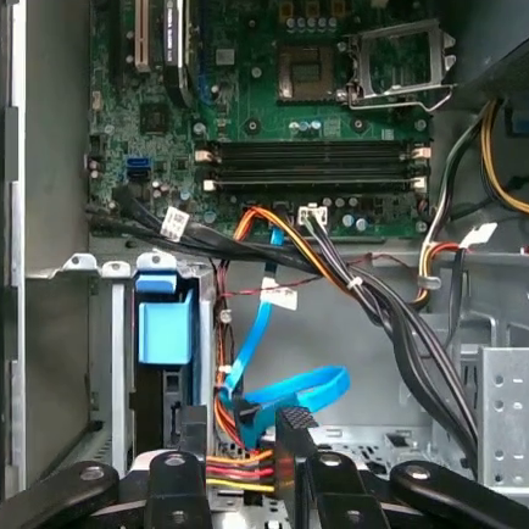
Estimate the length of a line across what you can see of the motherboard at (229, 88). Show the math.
Real size ≈ 24.7 cm
Edge pixels: (92, 86), (445, 93)
Size in pixels = √((445 − 92)² + (93 − 86)²) = 353 px
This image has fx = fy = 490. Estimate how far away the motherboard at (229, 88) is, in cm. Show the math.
Distance = focal length × real size ÷ size in pixels = 490 × 24.7 ÷ 353 = 34.3 cm
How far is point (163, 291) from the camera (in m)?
0.208
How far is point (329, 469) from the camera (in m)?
0.111
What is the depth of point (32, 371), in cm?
26.4
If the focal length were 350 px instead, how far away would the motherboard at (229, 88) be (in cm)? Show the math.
Distance = focal length × real size ÷ size in pixels = 350 × 24.7 ÷ 353 = 24.5 cm
